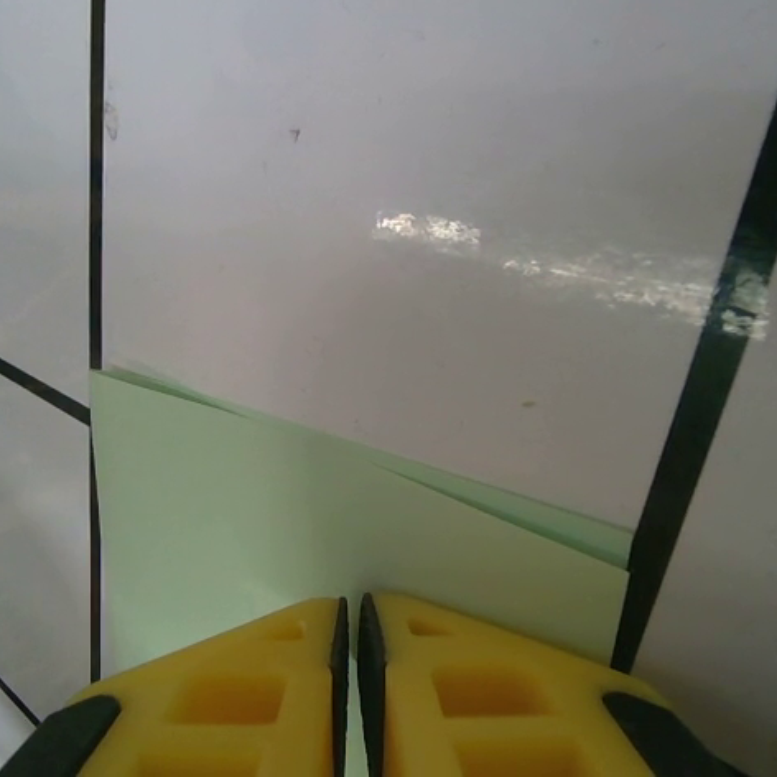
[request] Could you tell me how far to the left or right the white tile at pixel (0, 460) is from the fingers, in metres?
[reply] left 0.09
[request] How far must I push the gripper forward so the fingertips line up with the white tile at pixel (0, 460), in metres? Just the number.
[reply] 0.07
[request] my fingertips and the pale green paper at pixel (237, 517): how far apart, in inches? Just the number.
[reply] 1
